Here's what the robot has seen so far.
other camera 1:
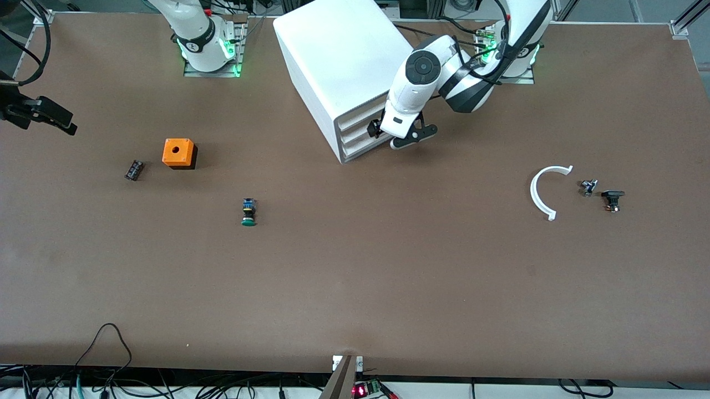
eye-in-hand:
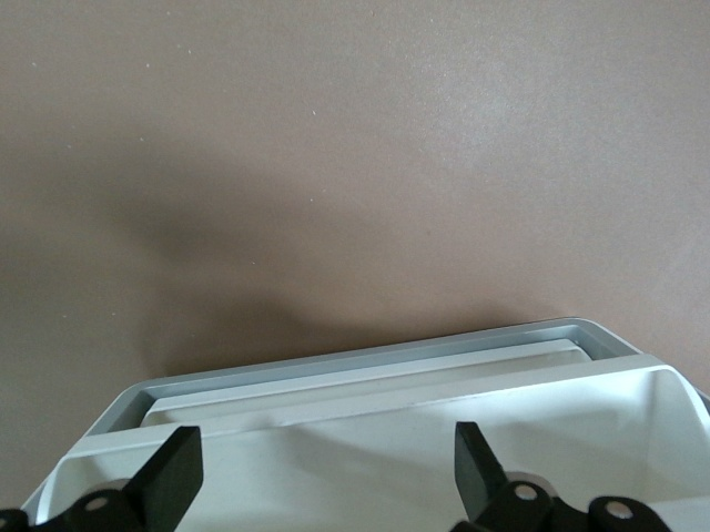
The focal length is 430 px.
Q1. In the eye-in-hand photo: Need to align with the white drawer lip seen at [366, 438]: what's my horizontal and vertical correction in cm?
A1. 1.4 cm right and 0.4 cm down

